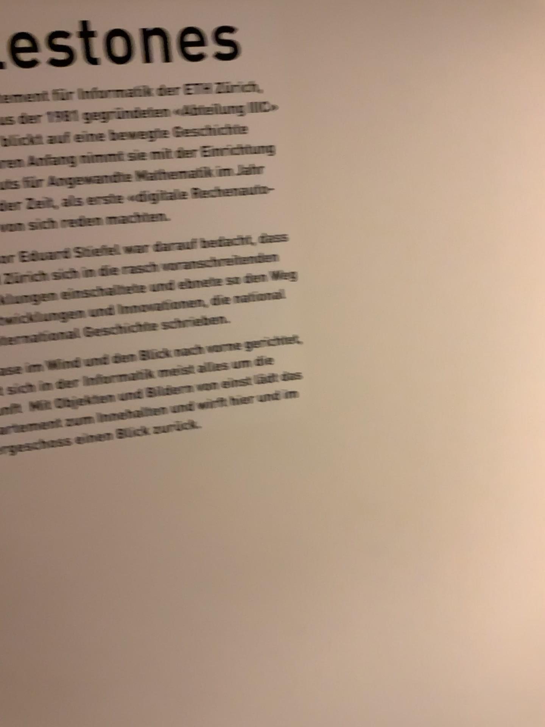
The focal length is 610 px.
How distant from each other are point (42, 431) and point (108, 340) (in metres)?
0.19

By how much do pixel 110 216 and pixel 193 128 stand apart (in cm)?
20

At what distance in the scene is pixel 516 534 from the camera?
1193 mm

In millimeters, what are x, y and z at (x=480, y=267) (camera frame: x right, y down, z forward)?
(383, -163, 1119)

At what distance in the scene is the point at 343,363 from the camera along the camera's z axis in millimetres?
1094

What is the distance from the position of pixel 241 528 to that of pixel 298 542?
110mm

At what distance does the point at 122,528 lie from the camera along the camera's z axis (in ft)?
3.48

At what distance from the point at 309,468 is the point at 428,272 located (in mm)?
416

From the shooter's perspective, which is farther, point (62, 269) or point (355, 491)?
point (355, 491)

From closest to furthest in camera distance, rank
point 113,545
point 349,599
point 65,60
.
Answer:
point 65,60 < point 113,545 < point 349,599

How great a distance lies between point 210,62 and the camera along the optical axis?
989 millimetres

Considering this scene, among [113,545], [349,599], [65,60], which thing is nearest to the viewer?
[65,60]

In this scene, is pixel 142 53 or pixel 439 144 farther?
pixel 439 144

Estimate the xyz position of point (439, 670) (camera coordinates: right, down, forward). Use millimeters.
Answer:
(333, 621, 1201)

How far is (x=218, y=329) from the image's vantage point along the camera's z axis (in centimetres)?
105

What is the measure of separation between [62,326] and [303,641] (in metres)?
0.73

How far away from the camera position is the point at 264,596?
1.12 m

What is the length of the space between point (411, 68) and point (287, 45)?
0.72ft

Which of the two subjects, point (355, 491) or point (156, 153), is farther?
point (355, 491)

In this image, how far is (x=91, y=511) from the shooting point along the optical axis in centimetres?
105

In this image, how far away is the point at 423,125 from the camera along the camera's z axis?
106cm

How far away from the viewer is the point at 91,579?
3.49 feet

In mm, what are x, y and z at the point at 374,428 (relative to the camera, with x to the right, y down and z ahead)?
(190, 135, 1118)
